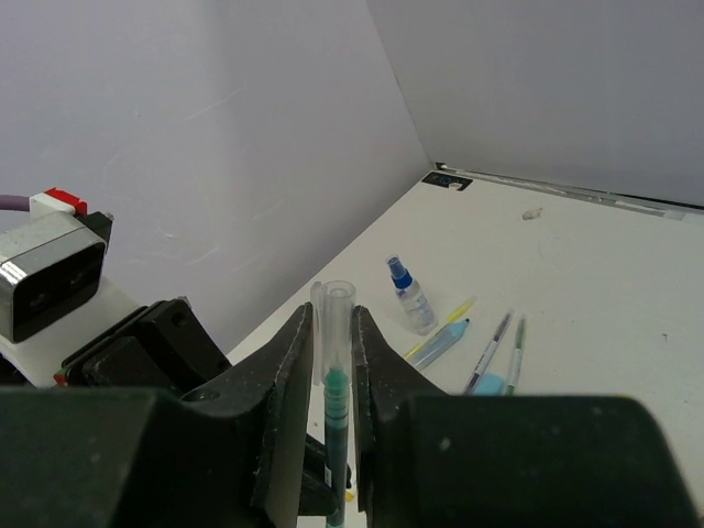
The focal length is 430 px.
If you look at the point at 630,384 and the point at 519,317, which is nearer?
the point at 630,384

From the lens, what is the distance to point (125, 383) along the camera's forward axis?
7.17 inches

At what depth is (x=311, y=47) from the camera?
69.6 cm

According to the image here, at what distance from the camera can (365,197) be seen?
850 mm

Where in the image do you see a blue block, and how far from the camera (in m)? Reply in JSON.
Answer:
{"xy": [492, 383], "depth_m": 0.472}

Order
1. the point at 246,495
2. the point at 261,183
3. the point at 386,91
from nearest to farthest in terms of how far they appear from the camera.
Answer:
1. the point at 246,495
2. the point at 261,183
3. the point at 386,91

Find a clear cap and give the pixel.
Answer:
(334, 319)

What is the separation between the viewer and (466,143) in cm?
78.6

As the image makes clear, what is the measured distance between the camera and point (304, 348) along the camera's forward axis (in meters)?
0.11

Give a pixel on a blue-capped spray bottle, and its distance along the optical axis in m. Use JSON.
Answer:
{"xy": [414, 295], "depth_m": 0.535}

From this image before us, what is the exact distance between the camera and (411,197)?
829mm

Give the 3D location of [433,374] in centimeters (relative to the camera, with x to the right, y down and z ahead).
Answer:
(10.0, 12.8, 53.0)

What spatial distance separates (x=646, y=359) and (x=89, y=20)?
75.1 cm

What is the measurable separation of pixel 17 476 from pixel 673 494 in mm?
47

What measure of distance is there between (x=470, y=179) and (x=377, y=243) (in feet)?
0.68

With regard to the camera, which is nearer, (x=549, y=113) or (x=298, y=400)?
(x=298, y=400)

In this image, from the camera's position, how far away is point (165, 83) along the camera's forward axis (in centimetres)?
59.9

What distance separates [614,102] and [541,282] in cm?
24.5

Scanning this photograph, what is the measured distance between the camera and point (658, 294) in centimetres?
47.5

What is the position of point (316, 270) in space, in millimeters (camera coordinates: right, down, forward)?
(-70, -1, 840)
